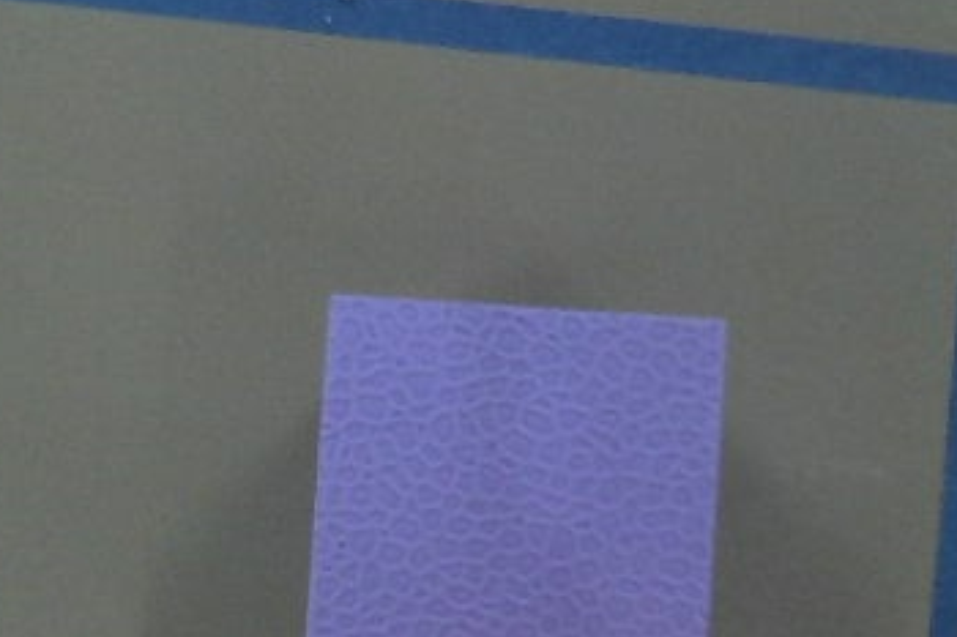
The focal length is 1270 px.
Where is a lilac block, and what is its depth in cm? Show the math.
Position in the image: (518, 457)
Endpoints: (319, 492), (712, 518)
Apparent size = √((712 − 319)² + (518 − 492)²) = 394 px
Actual size ≈ 5.9 cm
Depth = focal length × actual size / apparent size = 1270 × 5.9 / 394 = 19.0 cm
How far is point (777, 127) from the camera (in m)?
0.257
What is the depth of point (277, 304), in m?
0.253
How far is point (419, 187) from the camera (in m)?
0.254
